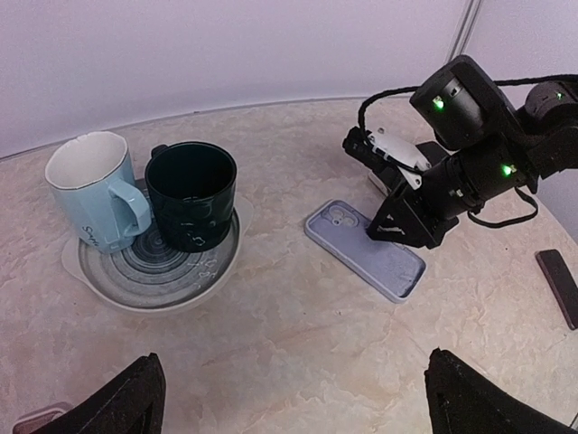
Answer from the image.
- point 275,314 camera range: 31 centimeters
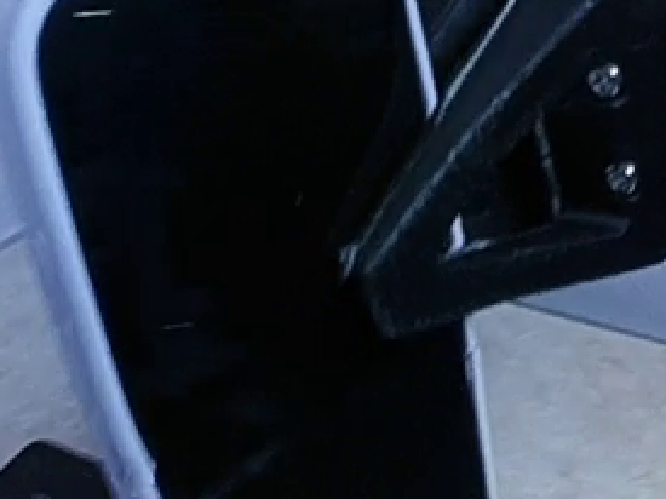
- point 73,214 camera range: 10 centimeters
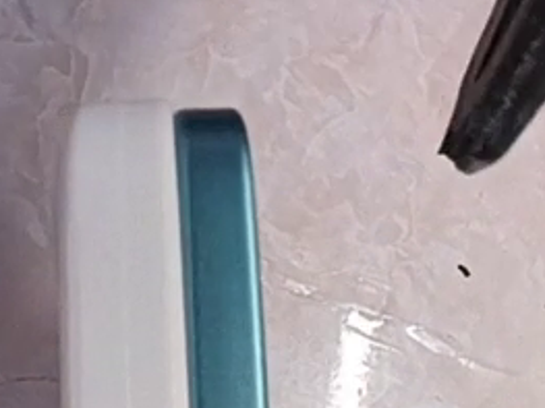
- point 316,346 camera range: 24 centimeters
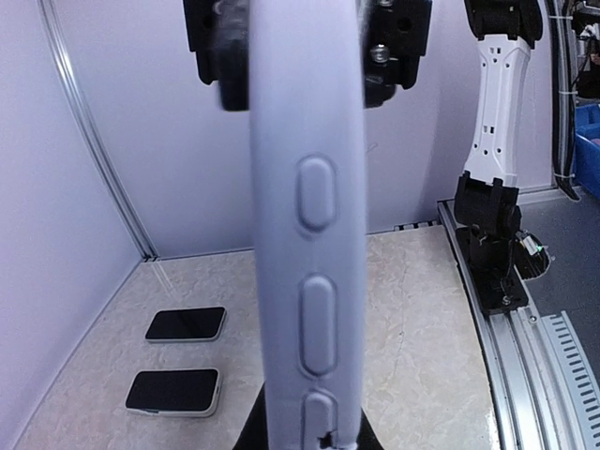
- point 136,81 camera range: 61 centimeters
